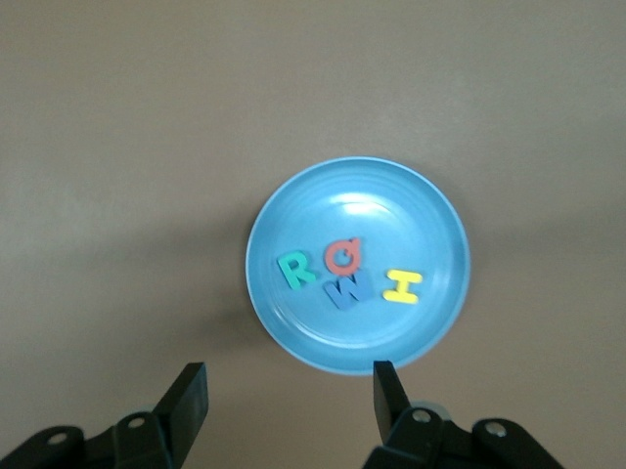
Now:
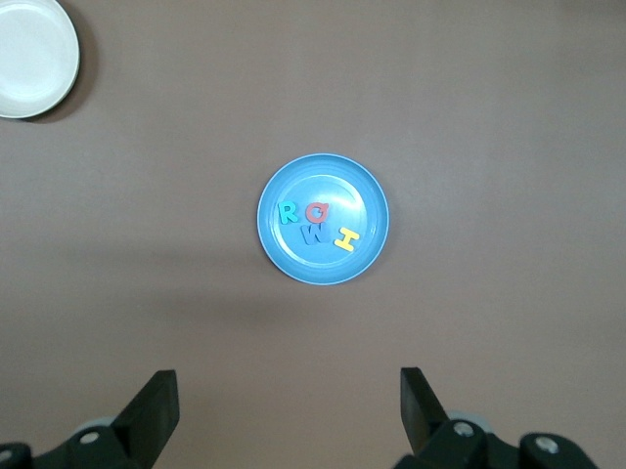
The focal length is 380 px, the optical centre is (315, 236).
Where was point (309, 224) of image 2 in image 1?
[335, 278]
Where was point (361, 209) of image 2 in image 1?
[413, 231]
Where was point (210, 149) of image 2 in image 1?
[145, 203]
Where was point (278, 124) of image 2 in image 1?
[239, 131]
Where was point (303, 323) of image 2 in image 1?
[367, 427]
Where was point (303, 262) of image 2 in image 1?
[341, 343]
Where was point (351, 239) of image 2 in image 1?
[410, 285]
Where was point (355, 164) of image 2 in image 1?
[386, 163]
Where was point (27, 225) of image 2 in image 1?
out of view
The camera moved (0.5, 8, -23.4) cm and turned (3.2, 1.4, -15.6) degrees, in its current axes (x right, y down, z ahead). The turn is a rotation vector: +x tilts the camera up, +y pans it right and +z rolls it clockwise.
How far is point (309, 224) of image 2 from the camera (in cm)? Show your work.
Match in image 1: (335, 278)
Lens distortion: small
Corrected for the turn = (335, 278) rotated by (-3.2, -1.4, 15.6) degrees = (311, 302)
Disparity in y = 302 - 224 = 78 px
Pixels from centre = 302 - 236 = 66 px
Depth = (focal length * move down - pixels from centre * move ahead) / disparity = (380 * 8 - 66 * (-23.4)) / 78 = (3040 - (-1544.4)) / 78 = 4584.4 / 78 = 58.8 cm
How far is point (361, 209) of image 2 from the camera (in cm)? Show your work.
Match in image 1: (413, 231)
Lens distortion: small
Corrected for the turn = (413, 231) rotated by (-3.2, -1.4, 15.6) degrees = (398, 277)
Disparity in y = 277 - 209 = 68 px
Pixels from centre = 277 - 236 = 41 px
Depth = (focal length * move down - pixels from centre * move ahead) / disparity = (380 * 8 - 41 * (-23.4)) / 68 = (3040 - (-959.4)) / 68 = 3999.4 / 68 = 58.8 cm
